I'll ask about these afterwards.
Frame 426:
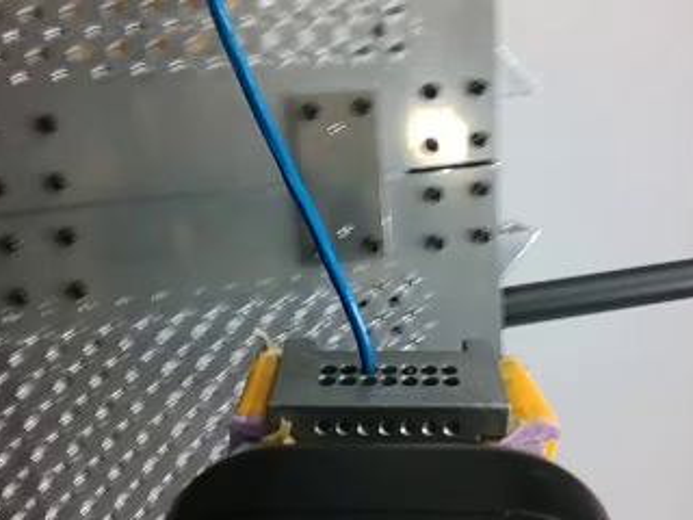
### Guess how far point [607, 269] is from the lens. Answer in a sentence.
The depth is 45.8 cm.

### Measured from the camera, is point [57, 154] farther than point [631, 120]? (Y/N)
N

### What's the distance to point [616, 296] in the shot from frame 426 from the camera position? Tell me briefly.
About 45.7 cm.

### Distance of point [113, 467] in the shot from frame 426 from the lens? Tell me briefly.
40.6 cm, roughly.

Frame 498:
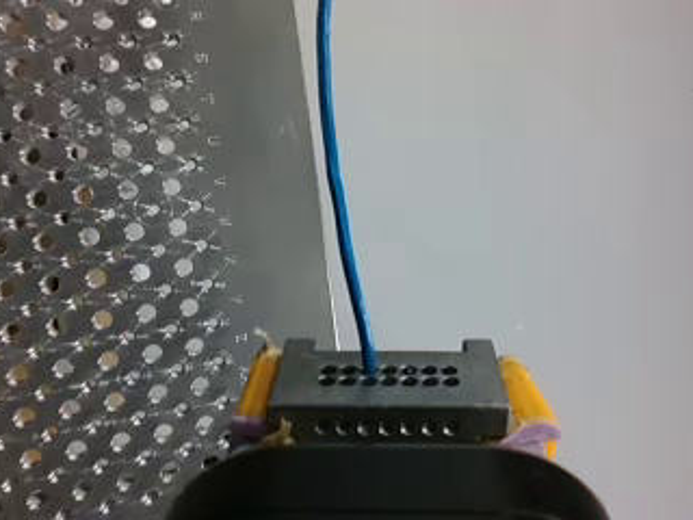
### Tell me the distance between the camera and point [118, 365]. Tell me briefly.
Around 32.6 cm.

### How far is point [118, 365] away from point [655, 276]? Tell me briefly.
roughly 104.2 cm

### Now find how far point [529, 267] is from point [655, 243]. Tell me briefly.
About 25.8 cm apart.

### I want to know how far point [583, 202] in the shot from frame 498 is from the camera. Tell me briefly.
Estimated at 109.5 cm.

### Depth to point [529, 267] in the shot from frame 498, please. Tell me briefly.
Roughly 106.3 cm from the viewpoint.

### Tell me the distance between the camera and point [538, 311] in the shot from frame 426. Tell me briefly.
Approximately 44.8 cm.

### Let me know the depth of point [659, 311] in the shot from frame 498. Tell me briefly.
Depth: 113.6 cm.

